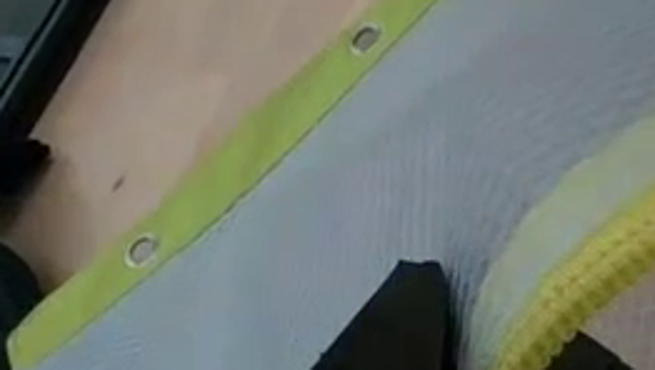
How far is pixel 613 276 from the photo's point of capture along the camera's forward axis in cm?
8.1

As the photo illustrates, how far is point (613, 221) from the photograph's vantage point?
0.084 meters

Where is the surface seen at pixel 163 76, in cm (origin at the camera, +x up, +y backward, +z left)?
(4.9, -36.8, 7.4)

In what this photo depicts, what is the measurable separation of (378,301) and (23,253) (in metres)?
0.314

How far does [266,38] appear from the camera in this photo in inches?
13.29

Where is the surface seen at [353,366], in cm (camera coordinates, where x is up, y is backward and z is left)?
(-1.6, -7.3, -0.2)

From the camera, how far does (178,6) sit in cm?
38.8

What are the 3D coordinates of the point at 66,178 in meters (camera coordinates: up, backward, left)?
(0.003, -0.377, 0.120)

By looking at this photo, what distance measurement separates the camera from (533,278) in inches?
3.33

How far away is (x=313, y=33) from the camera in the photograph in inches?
12.72

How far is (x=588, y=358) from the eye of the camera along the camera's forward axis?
75 mm

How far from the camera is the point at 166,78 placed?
1.200 feet

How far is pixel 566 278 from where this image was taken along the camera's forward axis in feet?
0.267
